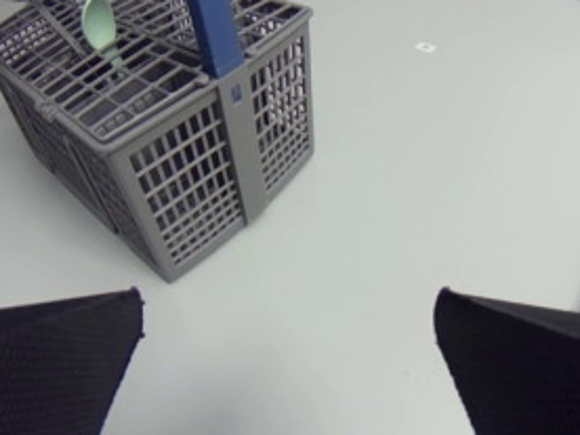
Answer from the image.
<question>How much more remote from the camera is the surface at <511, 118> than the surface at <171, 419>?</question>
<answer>5.0 inches</answer>
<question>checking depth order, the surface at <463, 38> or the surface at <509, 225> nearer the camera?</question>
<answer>the surface at <509, 225></answer>
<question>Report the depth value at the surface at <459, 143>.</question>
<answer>13.7 inches</answer>
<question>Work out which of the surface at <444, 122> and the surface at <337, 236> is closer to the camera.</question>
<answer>the surface at <337, 236></answer>
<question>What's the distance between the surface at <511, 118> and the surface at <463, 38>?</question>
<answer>5.2 inches</answer>
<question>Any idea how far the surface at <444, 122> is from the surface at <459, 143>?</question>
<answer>1.1 inches</answer>
